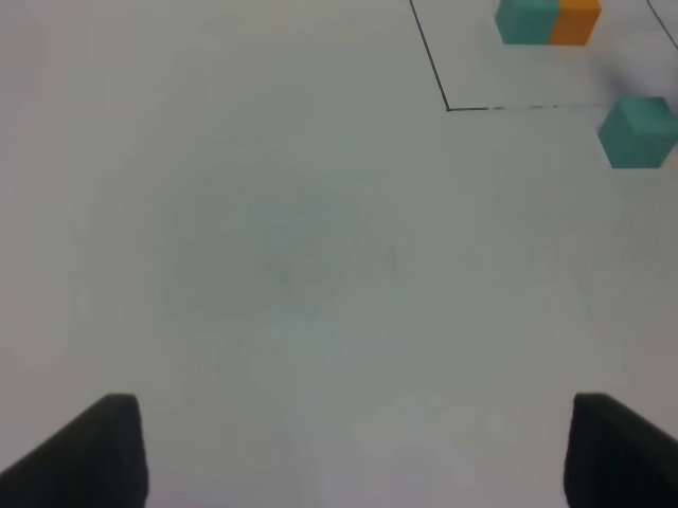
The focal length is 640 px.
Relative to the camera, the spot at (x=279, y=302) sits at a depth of 41.9 centimeters.
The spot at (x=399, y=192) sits 48.0 centimeters from the camera.
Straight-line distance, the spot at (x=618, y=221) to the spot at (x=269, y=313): 26.3 centimeters.
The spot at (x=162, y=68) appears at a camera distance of 54.9 centimeters.
